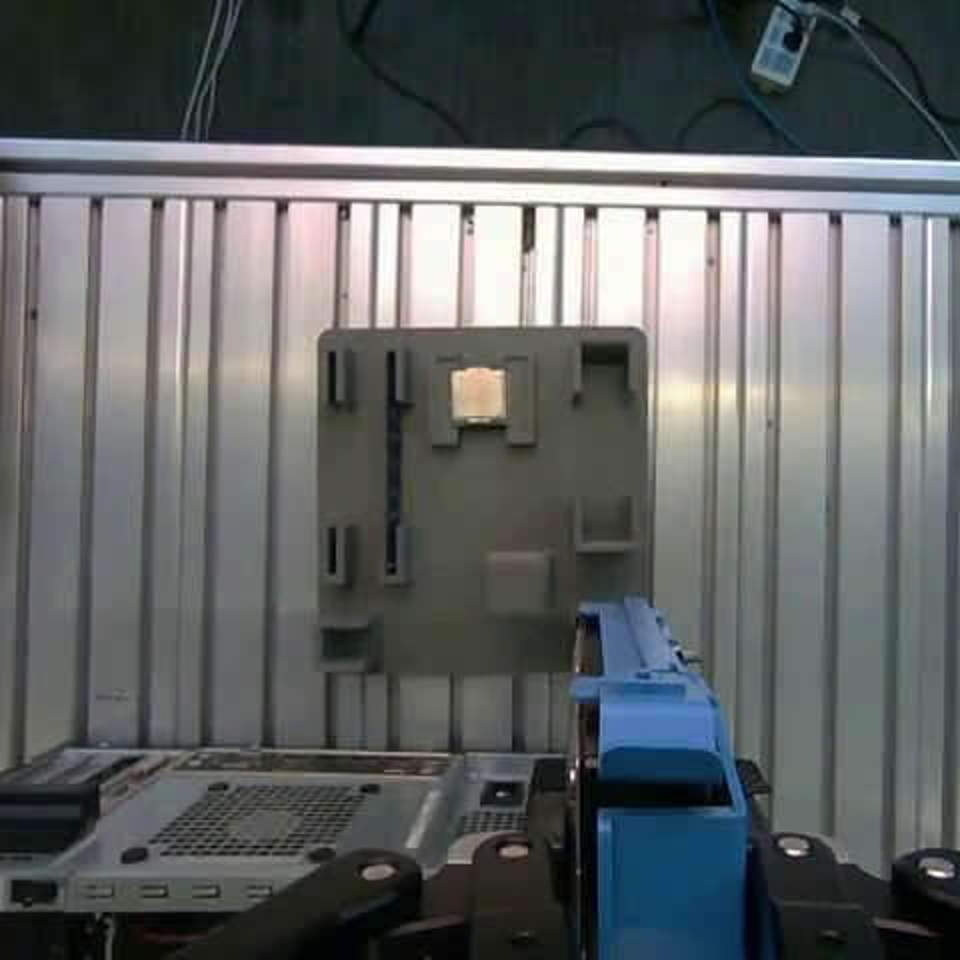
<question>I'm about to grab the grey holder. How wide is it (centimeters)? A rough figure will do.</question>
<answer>21 centimetres</answer>
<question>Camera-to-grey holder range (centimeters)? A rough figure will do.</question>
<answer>50 centimetres</answer>
